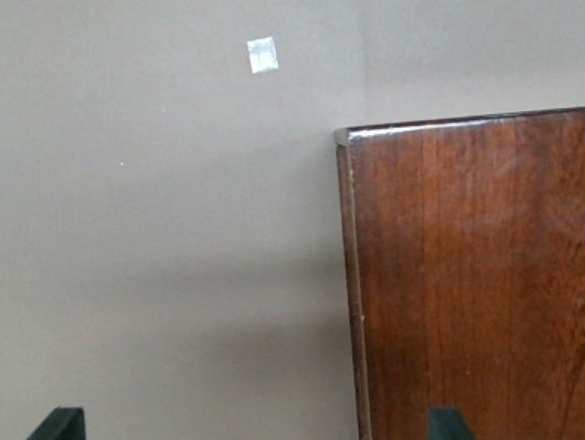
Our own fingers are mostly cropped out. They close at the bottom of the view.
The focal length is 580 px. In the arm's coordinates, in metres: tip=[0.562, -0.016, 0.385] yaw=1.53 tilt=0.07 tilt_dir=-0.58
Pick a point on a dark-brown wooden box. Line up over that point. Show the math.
Dark-brown wooden box: pixel (560, 268)
Going straight down, the gripper lands at: (296, 216)
Offset right in the image ≈ 0.160 m
Offset up in the image ≈ 0.001 m
Image right, in the arm's axes = (cos(yaw), sin(yaw)) = (cos(1.53), sin(1.53)) = (0.041, 0.999)
Image up, in the arm's axes = (-sin(yaw), cos(yaw)) = (-0.999, 0.041)
Move = offset right · image right + offset up · image up = 0.160 · (0.041, 0.999) + 0.001 · (-0.999, 0.041) = (0.006, 0.160) m
Goal = tip + move = (0.562, -0.016) + (0.006, 0.160) = (0.568, 0.144) m
Length of the move = √(0.006² + 0.160²) = 0.160 m
Lined up before moving (within 0.02 m)? 0.160 ≥ 0.02, so no
